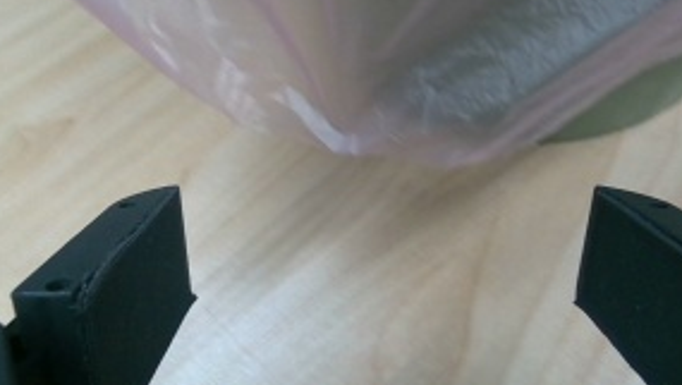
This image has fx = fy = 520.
Depth reading at point (460, 307)? In centimeters, please. Answer in a sentence.
=> It's 15.4 cm away.
How far back from the lens is point (94, 20)? In centimeters, please. Answer in a sentence.
=> Point (94, 20) sits about 25.7 cm away.
What depth would a depth sensor at the camera report for point (245, 216)? In centimeters, please. Tell me briefly.
=> 18.1 cm.
Need the farther of point (34, 369) and point (374, 245) from the camera. Answer in a sentence.
=> I think point (374, 245).
